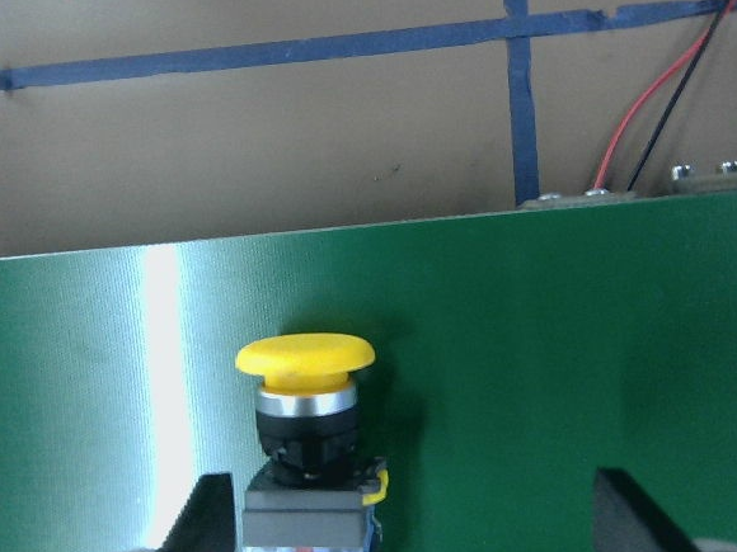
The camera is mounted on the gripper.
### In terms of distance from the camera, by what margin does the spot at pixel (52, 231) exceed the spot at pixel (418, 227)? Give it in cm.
~8.8 cm.

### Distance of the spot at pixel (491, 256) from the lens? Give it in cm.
~18.4 cm.

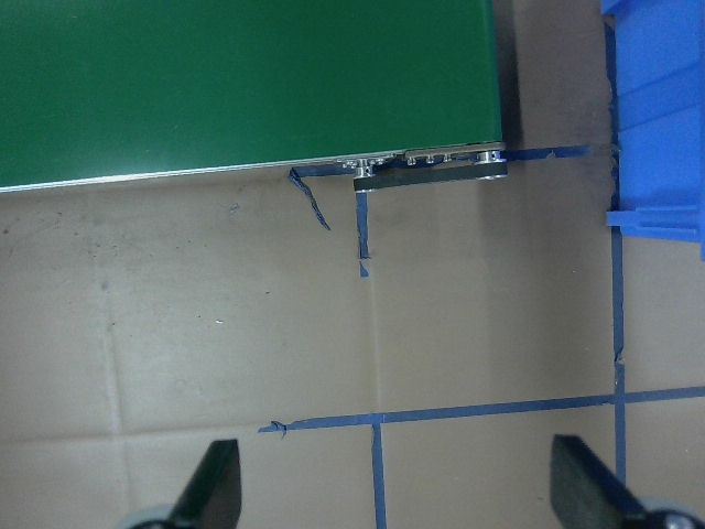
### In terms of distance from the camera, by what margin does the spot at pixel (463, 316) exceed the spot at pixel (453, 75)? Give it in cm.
~9.0 cm.

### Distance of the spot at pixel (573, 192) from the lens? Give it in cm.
~47.9 cm.

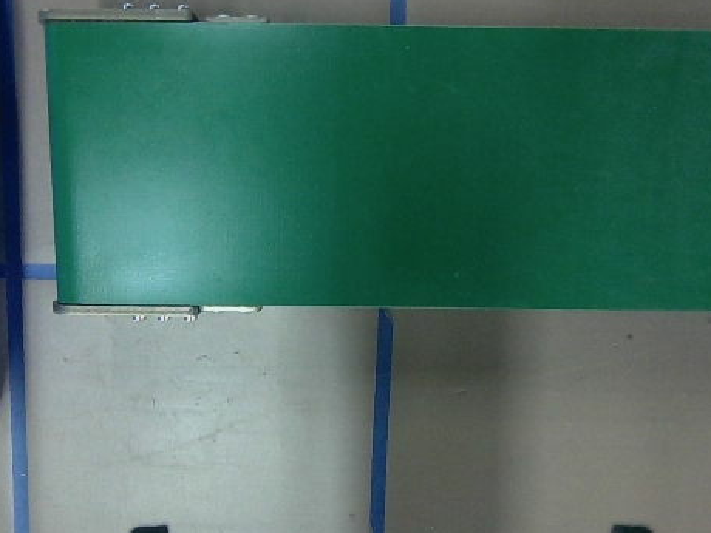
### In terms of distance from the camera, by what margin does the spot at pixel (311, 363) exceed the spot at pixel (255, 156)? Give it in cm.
~8.4 cm.

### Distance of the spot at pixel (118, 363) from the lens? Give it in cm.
~46.2 cm.

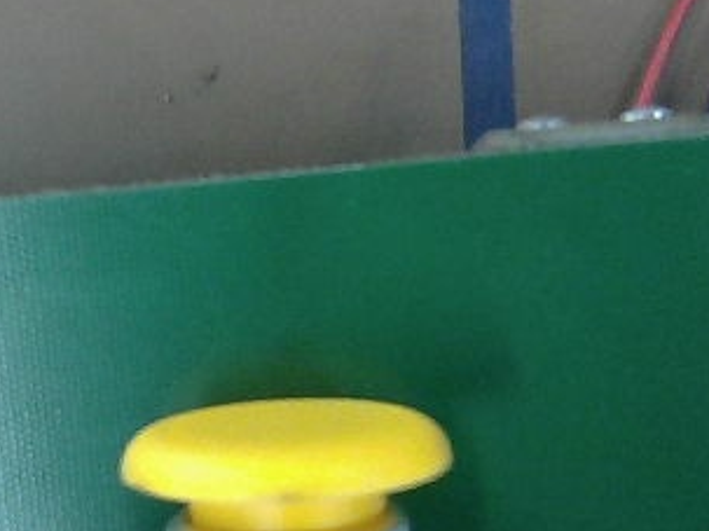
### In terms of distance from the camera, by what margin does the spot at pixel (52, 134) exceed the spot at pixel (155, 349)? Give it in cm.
~7.1 cm.

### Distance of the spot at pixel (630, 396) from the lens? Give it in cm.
~15.6 cm.

